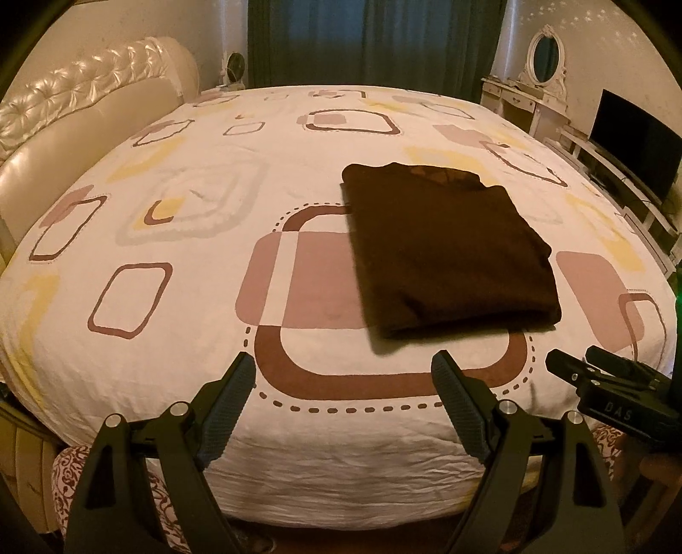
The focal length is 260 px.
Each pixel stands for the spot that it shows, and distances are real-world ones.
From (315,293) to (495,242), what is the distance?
17.2cm

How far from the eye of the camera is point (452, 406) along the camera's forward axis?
0.293ft

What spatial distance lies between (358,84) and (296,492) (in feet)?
9.598

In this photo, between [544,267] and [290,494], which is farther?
[544,267]

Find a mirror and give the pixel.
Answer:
(544,56)

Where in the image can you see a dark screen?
[630, 149]

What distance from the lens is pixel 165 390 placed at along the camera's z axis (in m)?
0.156

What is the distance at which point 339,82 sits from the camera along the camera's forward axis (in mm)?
2063

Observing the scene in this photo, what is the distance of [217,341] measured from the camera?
0.612 feet

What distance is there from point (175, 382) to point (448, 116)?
105.2 cm

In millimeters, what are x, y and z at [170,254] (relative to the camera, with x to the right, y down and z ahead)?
(-197, -36, 253)

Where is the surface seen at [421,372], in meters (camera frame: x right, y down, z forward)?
(0.058, 0.064, 0.178)

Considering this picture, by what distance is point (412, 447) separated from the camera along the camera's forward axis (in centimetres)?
14.4

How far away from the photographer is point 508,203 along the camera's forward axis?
0.274 meters

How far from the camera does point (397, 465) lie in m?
0.139

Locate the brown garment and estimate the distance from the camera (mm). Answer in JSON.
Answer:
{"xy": [448, 252], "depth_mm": 201}

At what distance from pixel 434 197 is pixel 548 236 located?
8.66 inches

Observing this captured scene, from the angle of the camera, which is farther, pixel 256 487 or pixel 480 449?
pixel 256 487

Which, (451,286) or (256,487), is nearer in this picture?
(256,487)

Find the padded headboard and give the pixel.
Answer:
[85,127]

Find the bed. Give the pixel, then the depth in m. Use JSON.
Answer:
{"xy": [179, 349], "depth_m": 0.179}

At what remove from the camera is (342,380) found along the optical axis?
173mm
